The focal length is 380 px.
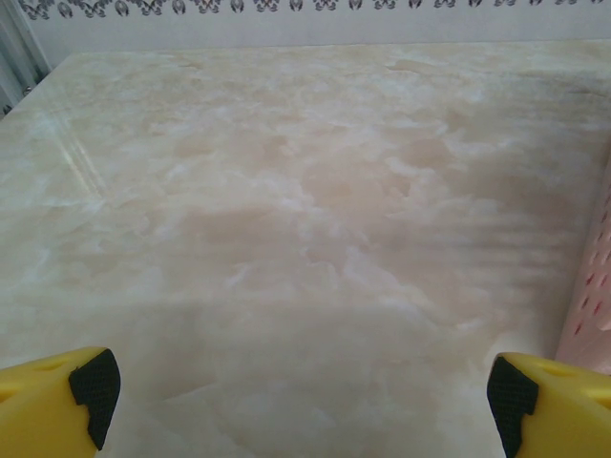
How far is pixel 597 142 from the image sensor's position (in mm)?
271

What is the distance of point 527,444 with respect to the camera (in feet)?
0.26

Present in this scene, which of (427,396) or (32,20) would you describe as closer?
(427,396)

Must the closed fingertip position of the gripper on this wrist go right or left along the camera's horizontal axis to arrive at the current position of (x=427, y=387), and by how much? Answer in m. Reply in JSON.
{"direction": "right", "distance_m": 0.053}

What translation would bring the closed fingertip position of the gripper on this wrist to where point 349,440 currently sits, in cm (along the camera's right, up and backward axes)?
(1.9, -4.7, -5.2)

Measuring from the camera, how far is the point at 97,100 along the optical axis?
34.0 cm

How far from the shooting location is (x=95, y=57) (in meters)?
0.40

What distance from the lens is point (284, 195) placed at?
0.24m

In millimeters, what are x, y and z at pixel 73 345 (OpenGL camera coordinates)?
(-107, -54, -176)

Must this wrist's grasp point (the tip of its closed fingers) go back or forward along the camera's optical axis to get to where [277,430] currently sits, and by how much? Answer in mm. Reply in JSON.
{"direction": "forward", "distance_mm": 55}

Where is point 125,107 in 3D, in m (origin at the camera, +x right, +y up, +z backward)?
(-0.153, 0.110, -0.329)

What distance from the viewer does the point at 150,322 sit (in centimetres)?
18.4

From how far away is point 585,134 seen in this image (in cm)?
27.9

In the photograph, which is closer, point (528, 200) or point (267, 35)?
point (528, 200)

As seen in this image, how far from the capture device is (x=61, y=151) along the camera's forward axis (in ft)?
0.94

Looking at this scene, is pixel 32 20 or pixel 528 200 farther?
pixel 32 20

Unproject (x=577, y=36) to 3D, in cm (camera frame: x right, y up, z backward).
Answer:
(29.4, 20.7, -39.3)

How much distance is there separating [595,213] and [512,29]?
0.870ft

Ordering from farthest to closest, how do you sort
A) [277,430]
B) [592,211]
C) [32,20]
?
[32,20], [592,211], [277,430]

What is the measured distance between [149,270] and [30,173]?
0.476 ft

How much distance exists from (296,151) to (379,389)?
176 mm

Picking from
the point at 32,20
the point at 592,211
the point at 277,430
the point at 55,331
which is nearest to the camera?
the point at 277,430

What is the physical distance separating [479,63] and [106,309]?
38.4 centimetres

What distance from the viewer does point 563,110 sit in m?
0.30

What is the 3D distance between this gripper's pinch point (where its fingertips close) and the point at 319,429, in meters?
0.07

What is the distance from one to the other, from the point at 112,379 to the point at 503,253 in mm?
197

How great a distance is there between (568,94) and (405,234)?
0.757 feet
